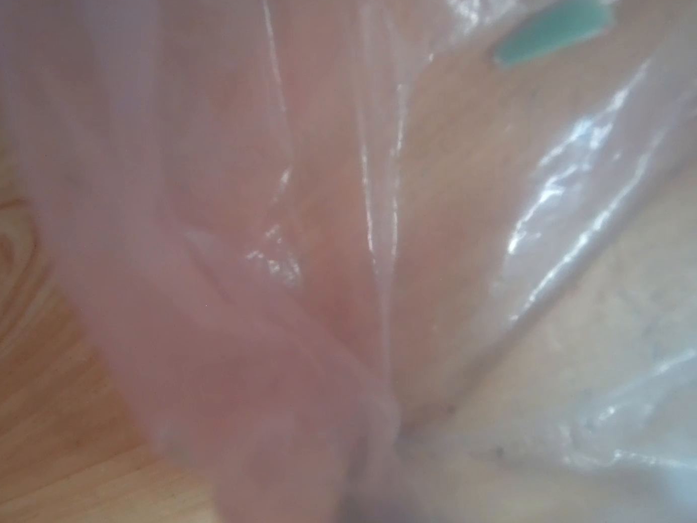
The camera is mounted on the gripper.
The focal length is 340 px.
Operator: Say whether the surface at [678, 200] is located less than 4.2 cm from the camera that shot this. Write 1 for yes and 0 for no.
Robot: 0
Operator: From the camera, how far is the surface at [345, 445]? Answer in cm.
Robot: 9.7 cm
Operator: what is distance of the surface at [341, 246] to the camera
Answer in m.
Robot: 0.081 m
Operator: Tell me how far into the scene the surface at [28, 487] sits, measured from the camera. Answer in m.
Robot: 0.139 m
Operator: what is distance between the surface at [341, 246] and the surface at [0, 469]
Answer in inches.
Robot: 6.4 in
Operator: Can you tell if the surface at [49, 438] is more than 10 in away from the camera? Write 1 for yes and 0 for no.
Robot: 0
